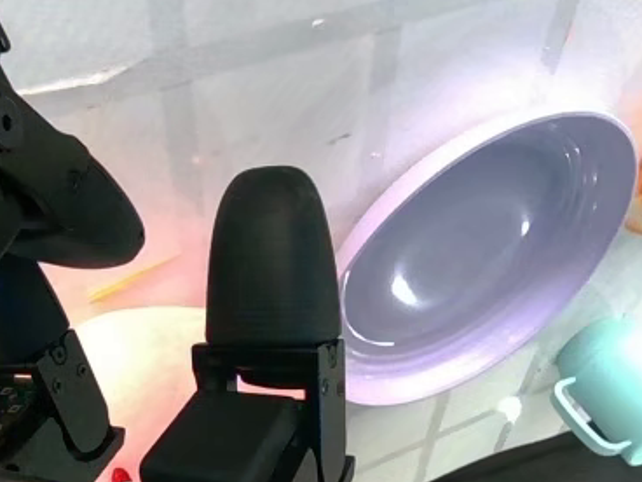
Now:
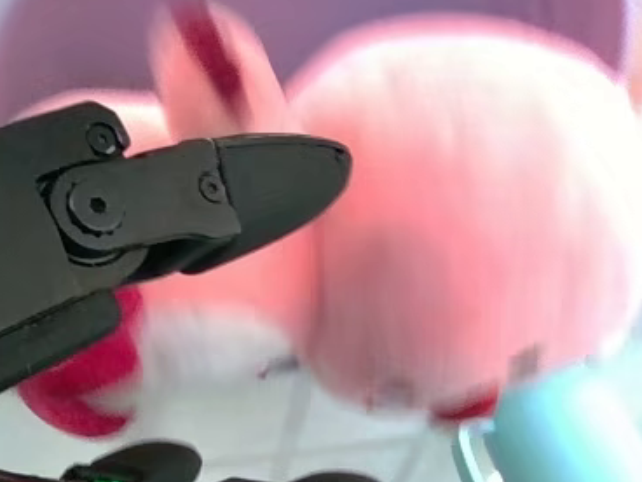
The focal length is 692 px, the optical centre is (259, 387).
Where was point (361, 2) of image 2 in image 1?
[488, 181]
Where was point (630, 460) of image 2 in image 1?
out of view
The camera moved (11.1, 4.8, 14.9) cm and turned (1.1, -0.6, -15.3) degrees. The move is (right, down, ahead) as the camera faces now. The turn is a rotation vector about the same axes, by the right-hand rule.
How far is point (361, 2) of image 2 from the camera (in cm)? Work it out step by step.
In image 1: (488, 181)
Lens distortion: small
With the camera's turn undone = (488, 181) rotated by (-1.1, 0.6, 15.3) degrees = (539, 263)
Shift in y = 263 − 2 = 261 px
Pixels from centre = 263 − 387 = -124 px
Depth = (focal length × move down − pixels from centre × move ahead) ÷ shift = (692 × 4.8 − (-124) × 14.9) ÷ 261 = (3321.6 − (-1847.6)) ÷ 261 = 5169.2 ÷ 261 = 19.8 cm
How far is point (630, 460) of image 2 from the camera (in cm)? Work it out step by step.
In image 1: out of view, so can't triangulate
Depth by eye ≈ 33.9 cm
